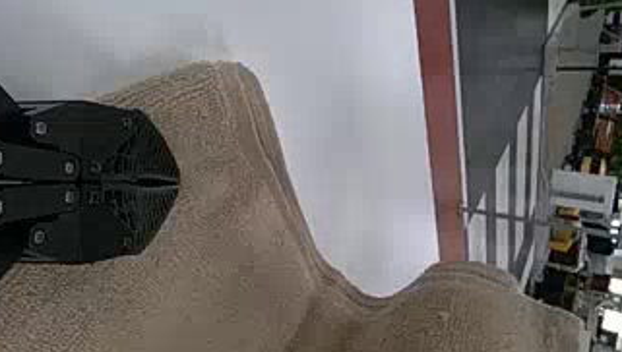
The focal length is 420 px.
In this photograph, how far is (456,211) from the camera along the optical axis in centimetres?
311.1

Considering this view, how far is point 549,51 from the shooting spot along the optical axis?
478.4 centimetres

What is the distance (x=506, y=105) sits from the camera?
367.1 centimetres

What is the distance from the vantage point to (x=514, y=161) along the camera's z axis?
13.713 ft

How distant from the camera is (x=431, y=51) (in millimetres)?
2427
